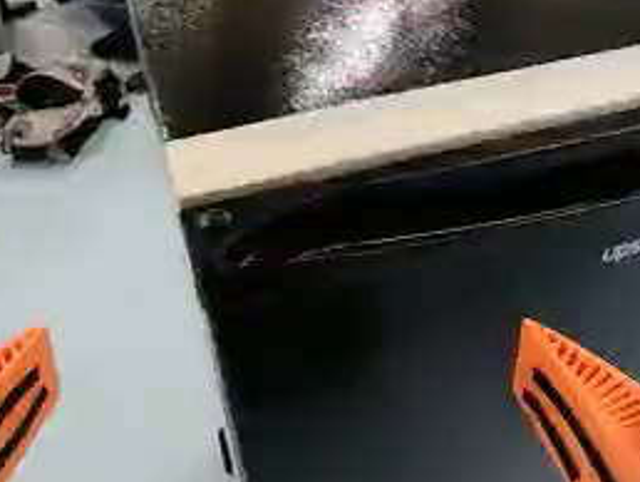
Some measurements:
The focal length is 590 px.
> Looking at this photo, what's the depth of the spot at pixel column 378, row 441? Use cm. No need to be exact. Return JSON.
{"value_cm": 35}
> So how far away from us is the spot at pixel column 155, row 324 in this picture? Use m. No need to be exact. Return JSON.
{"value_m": 1.27}
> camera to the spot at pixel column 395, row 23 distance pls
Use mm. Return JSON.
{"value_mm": 387}
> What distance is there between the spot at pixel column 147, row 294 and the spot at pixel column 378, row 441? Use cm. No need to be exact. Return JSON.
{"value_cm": 107}
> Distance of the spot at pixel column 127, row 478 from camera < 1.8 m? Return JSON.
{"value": true}
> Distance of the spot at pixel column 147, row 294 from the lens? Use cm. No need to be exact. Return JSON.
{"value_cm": 134}
